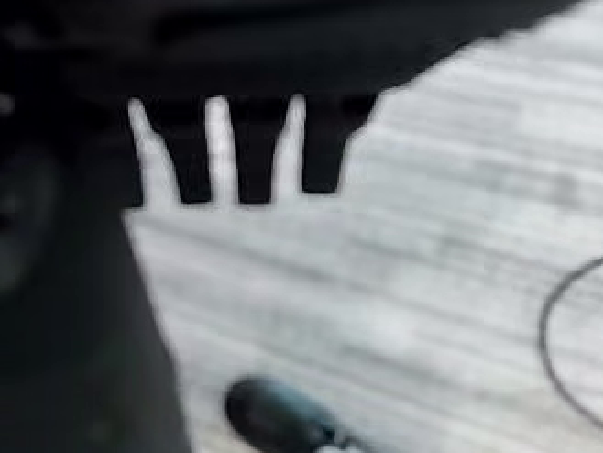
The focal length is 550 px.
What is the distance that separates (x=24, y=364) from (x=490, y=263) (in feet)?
1.808

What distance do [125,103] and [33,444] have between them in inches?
2.05

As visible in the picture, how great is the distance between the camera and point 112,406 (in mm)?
85

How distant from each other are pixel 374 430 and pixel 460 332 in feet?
0.413

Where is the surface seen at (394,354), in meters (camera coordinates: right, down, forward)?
(0.091, 0.126, 0.560)

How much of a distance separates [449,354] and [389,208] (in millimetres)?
157

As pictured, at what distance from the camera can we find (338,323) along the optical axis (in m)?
0.574

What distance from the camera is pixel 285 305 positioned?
0.585m

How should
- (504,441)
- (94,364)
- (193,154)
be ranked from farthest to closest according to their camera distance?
(504,441), (193,154), (94,364)

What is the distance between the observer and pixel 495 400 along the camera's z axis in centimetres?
54.5

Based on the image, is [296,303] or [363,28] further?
[296,303]

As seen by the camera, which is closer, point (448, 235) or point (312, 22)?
point (312, 22)

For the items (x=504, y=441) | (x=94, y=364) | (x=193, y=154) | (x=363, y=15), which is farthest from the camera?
(x=504, y=441)

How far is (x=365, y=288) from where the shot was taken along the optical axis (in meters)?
0.578

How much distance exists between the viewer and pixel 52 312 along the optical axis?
74mm

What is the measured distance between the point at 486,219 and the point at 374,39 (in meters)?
0.554

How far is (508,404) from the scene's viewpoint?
1.781 feet

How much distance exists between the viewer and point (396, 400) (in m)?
0.550

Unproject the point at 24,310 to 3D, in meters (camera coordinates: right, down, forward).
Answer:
(-0.037, 0.011, 0.071)

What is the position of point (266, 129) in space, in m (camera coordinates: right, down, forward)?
(-0.007, -0.021, 0.115)

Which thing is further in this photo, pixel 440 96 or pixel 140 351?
pixel 440 96

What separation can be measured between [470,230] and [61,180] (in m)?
0.552

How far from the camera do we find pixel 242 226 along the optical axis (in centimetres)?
61.3
